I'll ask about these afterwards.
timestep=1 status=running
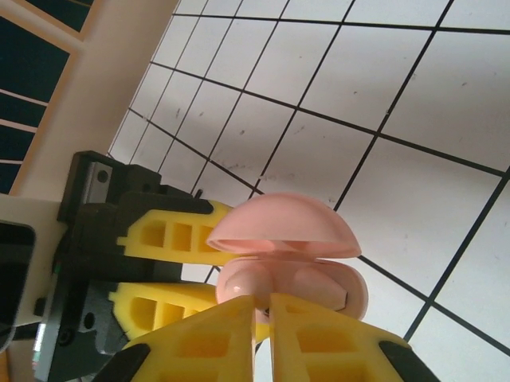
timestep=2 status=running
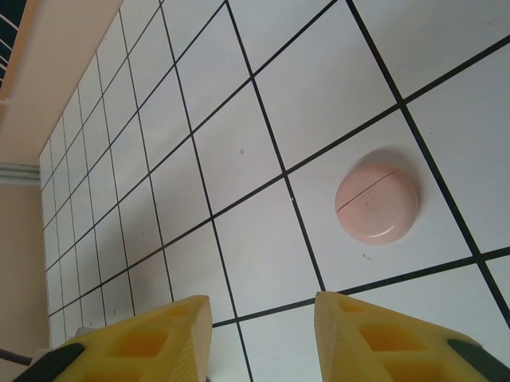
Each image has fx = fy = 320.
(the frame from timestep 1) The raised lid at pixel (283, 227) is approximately 1.9 cm in width.
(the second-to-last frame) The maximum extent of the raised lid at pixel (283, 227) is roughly 3.9 cm.
